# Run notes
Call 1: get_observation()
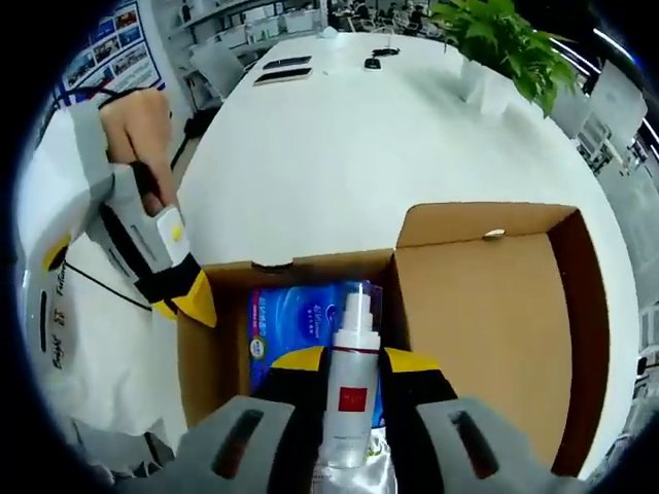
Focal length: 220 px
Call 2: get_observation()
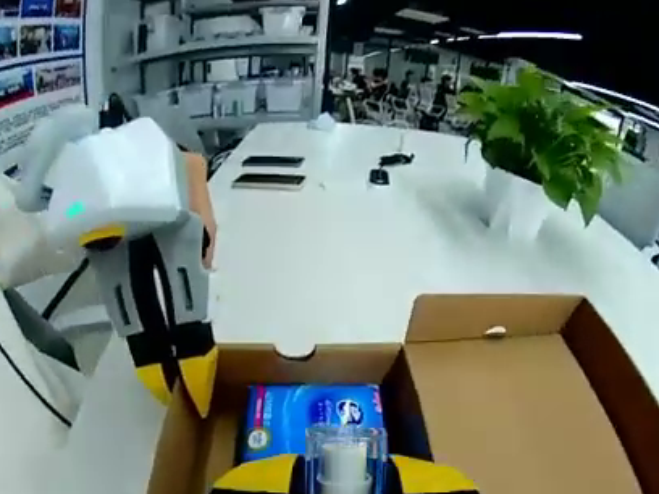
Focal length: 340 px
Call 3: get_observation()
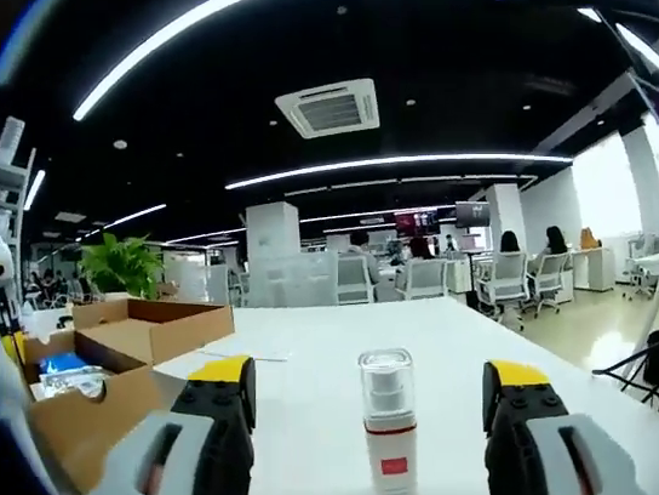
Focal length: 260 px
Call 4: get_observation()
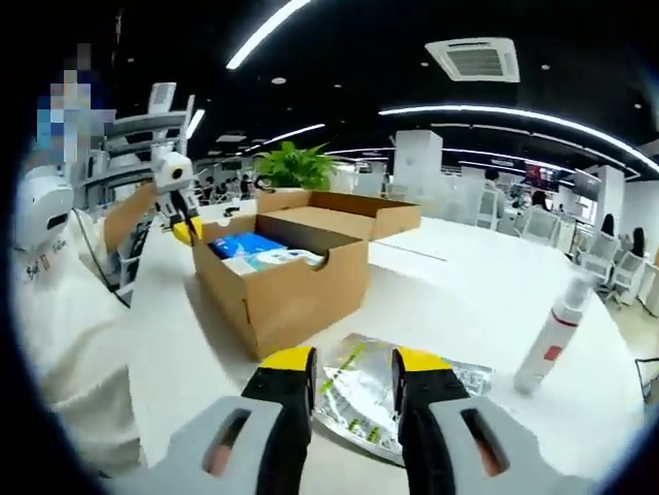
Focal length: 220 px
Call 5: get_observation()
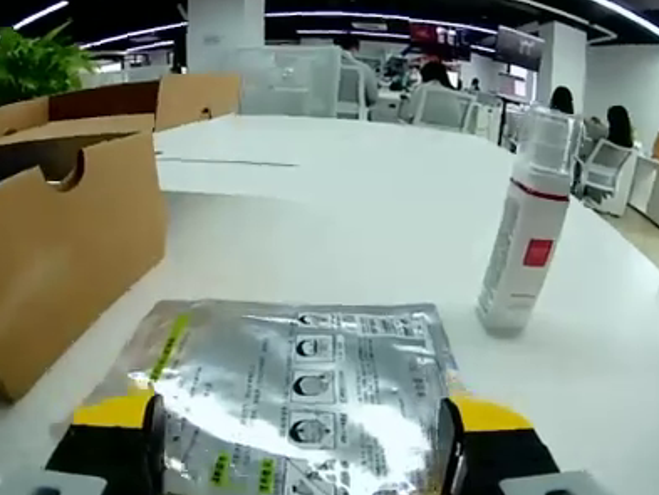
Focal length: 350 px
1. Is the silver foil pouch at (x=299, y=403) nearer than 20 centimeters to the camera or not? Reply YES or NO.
YES
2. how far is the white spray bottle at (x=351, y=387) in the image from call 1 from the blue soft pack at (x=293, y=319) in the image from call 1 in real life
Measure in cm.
About 6.4 centimeters, straight-line.
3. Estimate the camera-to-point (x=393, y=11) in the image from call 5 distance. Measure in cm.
Approximately 482.8 centimeters.
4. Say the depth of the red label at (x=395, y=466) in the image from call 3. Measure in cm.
About 10.3 centimeters.
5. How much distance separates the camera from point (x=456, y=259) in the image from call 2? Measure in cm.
The camera is 52.4 centimeters from point (x=456, y=259) in the image from call 2.
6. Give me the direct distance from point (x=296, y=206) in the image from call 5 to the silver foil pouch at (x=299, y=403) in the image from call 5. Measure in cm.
approx 22.8 centimeters
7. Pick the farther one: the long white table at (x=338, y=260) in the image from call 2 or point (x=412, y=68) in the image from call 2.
Probably point (x=412, y=68) in the image from call 2.
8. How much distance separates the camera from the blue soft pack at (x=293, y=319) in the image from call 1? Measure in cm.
The depth is 14.3 centimeters.
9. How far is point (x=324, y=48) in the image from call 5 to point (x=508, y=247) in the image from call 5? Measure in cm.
approx 108.7 centimeters
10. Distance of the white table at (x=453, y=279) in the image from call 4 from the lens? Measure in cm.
Roughly 36.7 centimeters.
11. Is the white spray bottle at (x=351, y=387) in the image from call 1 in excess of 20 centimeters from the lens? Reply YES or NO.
NO
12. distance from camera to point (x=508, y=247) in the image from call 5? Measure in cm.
The depth is 16.3 centimeters.
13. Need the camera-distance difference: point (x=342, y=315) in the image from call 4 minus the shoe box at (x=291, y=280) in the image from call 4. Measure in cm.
It's 7.3 centimeters deeper.
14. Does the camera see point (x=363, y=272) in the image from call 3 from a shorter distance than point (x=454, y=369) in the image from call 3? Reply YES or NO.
NO
